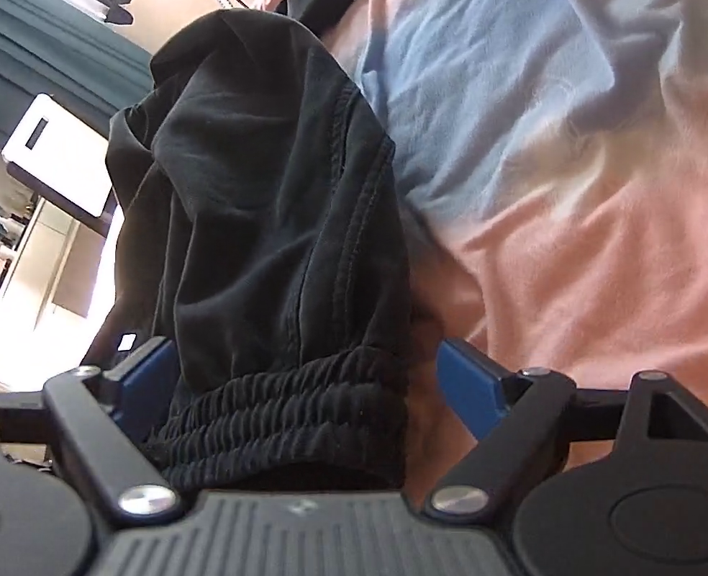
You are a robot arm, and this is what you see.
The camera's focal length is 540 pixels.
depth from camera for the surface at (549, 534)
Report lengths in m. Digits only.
0.054
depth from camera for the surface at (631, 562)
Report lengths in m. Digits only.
0.047
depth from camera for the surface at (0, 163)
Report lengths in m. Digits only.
1.903
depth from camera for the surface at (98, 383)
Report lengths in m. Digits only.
0.094
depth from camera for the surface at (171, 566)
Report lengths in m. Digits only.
0.048
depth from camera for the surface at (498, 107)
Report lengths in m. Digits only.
0.260
